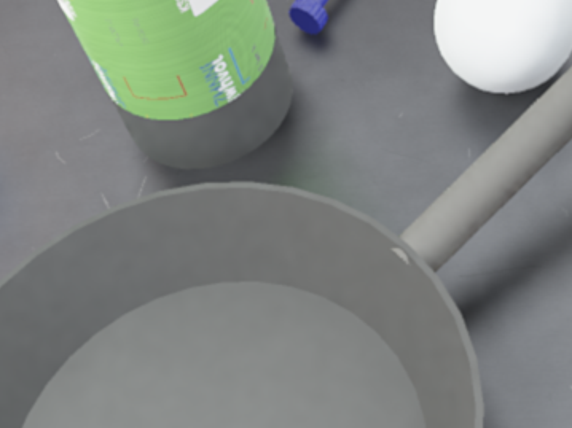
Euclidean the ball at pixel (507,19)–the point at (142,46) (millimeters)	162
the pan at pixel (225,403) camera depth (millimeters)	592
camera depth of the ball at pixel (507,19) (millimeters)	606
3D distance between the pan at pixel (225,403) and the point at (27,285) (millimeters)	104
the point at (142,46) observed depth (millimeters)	601
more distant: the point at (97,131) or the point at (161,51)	point at (97,131)
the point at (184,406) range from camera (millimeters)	595
